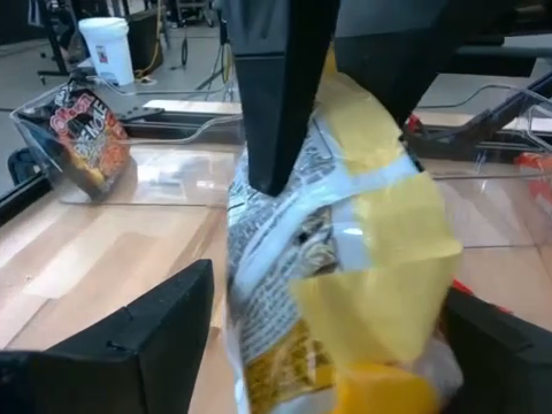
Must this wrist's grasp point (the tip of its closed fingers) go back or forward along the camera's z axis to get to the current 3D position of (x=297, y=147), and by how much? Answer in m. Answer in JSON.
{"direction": "back", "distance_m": 0.018}

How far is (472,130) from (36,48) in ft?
18.781

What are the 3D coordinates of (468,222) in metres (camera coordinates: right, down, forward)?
(0.195, 0.016, 0.382)

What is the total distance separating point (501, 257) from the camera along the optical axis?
33.9cm

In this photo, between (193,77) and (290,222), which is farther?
(193,77)

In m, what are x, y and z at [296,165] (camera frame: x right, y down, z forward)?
(0.005, -0.010, 0.092)

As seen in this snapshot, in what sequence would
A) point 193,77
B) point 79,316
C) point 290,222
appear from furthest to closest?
point 193,77
point 79,316
point 290,222

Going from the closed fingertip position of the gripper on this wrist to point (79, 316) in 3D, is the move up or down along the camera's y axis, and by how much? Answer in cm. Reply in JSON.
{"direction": "down", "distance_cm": 6.7}

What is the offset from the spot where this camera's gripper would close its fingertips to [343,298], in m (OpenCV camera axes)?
(0.004, -0.006, -0.052)

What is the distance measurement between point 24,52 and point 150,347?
6.140m

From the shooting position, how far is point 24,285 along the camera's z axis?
0.318 metres

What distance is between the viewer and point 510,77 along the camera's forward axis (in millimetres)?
782

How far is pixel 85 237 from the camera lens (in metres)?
0.374

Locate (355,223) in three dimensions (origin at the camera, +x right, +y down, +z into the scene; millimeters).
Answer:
(13, 3, 64)

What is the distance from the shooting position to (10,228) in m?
0.390

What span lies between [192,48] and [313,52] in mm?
5202

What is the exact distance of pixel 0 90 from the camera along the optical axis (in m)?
3.598

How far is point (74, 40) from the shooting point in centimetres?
376.9

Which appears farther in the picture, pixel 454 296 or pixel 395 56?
pixel 395 56

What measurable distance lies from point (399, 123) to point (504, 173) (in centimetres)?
43.2

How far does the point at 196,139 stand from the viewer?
563mm

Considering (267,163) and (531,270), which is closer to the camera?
(267,163)

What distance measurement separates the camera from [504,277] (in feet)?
1.045

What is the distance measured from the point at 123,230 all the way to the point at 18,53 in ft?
19.282

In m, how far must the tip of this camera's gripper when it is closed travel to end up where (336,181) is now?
0.044

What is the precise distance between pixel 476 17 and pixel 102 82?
4158 mm

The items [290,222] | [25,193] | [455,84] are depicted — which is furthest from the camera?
[455,84]
